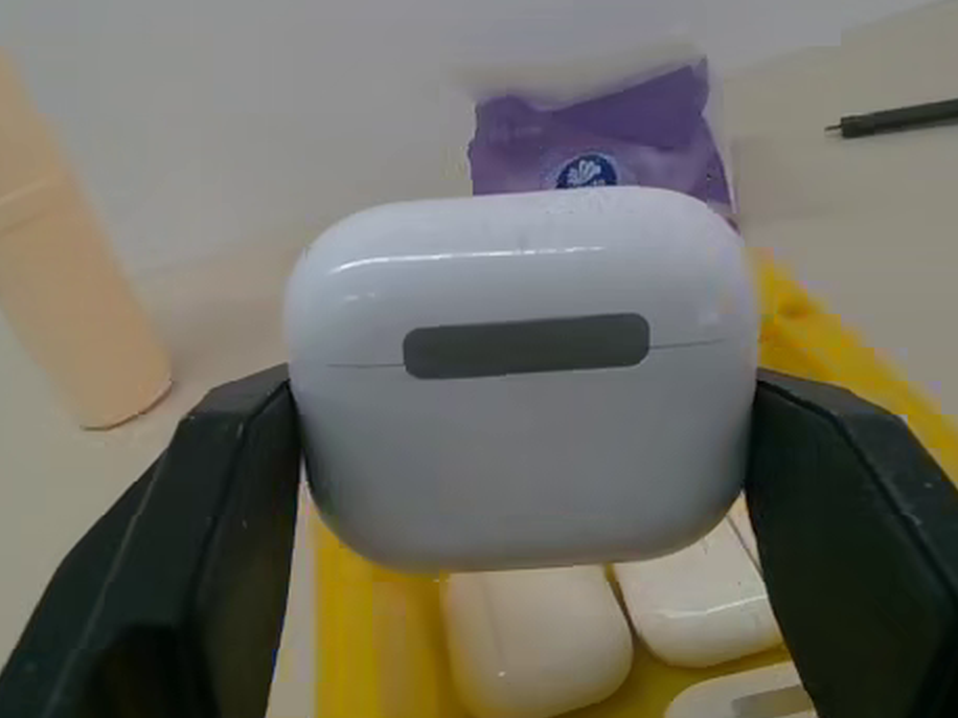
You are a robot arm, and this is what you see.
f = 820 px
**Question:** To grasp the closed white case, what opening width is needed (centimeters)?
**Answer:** 4.9 centimetres

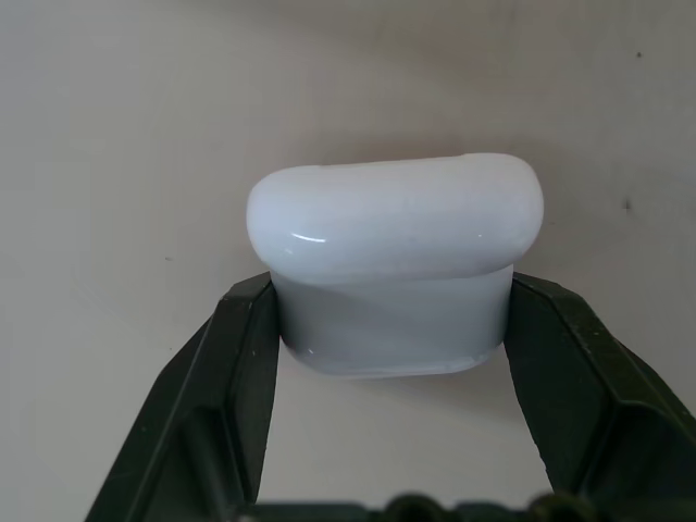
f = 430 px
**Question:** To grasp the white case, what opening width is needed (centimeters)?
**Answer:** 4.7 centimetres

